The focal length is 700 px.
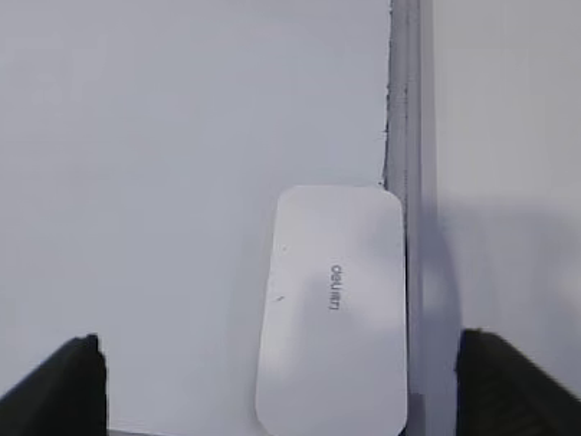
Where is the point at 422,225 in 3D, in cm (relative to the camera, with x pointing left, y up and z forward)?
(-7.1, -0.4, 38.4)

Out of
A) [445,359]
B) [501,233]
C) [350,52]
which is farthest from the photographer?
[350,52]

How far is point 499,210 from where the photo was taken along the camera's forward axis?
390 mm

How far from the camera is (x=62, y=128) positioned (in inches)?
16.24

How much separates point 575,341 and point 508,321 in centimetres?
3.2

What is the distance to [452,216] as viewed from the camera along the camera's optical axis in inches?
15.25

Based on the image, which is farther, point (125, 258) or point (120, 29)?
point (120, 29)

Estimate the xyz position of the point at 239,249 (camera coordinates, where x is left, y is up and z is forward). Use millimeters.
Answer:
(26, -16, 362)

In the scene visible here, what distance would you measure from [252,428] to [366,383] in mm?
56

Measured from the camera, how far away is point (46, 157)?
39.9 cm

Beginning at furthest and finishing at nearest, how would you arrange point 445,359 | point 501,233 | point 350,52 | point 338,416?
point 350,52
point 501,233
point 445,359
point 338,416

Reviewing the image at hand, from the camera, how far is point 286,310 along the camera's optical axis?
30.5 centimetres

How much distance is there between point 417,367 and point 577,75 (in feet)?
0.785

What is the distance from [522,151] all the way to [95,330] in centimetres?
25.9

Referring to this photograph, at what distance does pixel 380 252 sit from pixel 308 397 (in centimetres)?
7.7

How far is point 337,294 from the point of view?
30.9 cm

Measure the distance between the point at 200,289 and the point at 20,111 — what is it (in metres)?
0.168

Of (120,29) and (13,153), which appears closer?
(13,153)

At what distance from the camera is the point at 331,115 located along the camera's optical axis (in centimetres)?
41.9

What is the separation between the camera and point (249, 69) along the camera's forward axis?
0.444 meters

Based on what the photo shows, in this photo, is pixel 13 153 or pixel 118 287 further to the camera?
pixel 13 153

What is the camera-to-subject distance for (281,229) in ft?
1.094

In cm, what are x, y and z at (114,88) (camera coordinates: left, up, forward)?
(10.8, 7.9, 43.4)
